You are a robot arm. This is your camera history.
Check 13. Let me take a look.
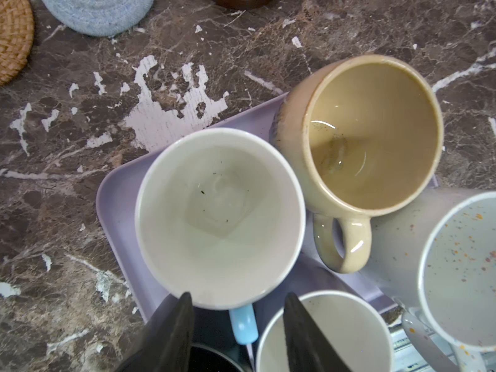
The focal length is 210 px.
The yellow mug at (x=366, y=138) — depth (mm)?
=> About 172 millimetres
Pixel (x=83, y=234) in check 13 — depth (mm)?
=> About 193 millimetres
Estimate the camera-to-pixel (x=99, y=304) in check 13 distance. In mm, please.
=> About 197 millimetres
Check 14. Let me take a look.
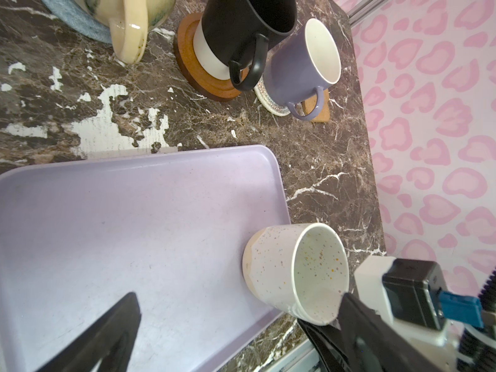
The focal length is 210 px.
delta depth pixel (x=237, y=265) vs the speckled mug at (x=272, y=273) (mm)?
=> About 55 millimetres
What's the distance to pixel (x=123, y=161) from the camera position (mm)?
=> About 192 millimetres
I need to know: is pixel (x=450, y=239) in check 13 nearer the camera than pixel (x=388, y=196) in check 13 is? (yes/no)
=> No
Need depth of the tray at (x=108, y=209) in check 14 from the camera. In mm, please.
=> About 185 millimetres
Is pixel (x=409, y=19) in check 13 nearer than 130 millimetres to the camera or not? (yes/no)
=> No
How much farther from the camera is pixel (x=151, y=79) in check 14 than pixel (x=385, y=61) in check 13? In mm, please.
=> 110 millimetres
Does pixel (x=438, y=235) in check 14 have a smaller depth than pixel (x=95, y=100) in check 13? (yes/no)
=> No
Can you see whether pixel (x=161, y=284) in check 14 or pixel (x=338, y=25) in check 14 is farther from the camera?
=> Pixel (x=338, y=25) in check 14
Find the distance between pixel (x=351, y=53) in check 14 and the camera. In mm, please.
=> About 618 millimetres
